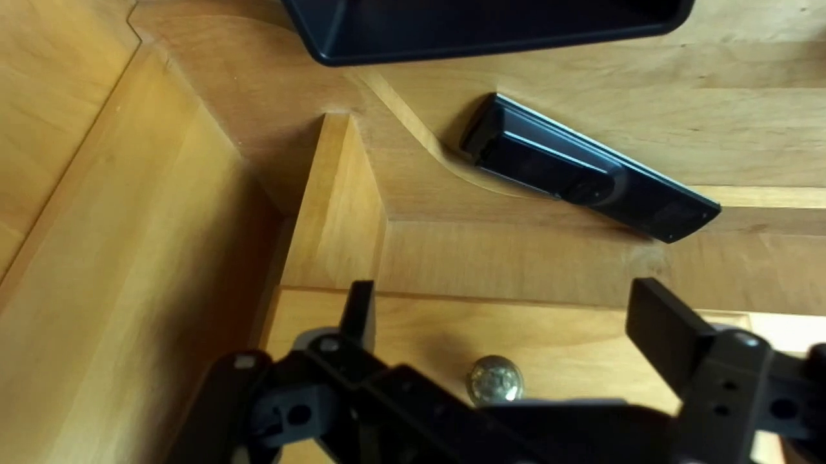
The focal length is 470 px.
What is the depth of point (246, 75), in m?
0.288
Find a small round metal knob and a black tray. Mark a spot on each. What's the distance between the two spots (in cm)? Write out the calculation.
Small round metal knob: at (494, 377), depth ≈ 17.6 cm
Black tray: at (357, 31), depth ≈ 23.3 cm
Offset across the image ≈ 16.4 cm
Depth offset = 23.3 - 17.6 = 5.7 cm
Distance = √(offset across the image² + depth offset²) = √(16.4² + 5.7²) = 17.4 cm
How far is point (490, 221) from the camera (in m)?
0.402
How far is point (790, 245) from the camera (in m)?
0.366
